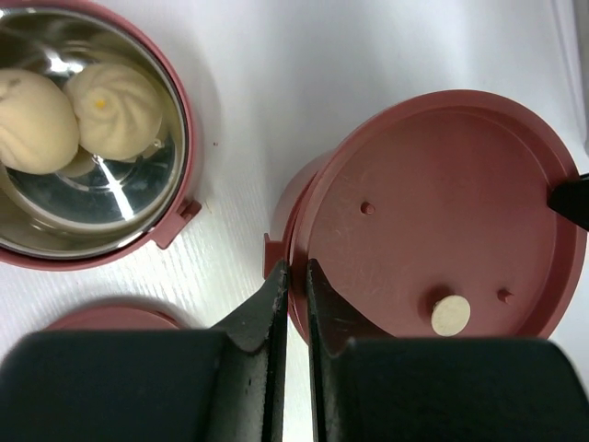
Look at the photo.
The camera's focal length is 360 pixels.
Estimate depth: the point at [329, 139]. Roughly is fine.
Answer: about 28 cm
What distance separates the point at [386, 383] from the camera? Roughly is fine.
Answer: about 3 cm
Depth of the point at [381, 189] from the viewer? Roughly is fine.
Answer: about 15 cm
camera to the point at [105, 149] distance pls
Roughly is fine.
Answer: about 22 cm
